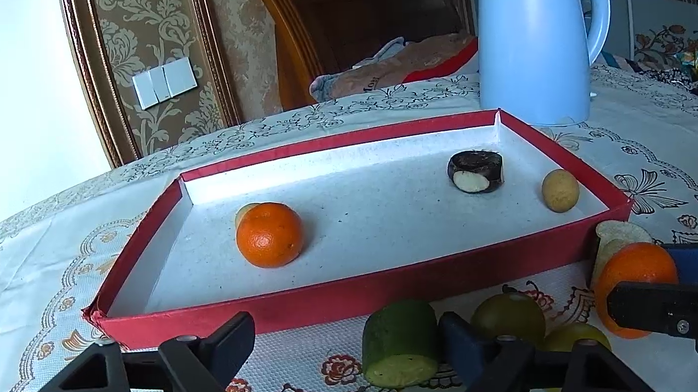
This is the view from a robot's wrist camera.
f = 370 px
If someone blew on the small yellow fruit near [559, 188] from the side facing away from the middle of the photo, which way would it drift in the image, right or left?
Left

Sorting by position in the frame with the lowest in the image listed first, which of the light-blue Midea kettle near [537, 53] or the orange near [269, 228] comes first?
The orange

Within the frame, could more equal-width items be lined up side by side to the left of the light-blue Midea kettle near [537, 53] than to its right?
Yes

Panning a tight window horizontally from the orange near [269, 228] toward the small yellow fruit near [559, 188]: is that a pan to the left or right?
Right

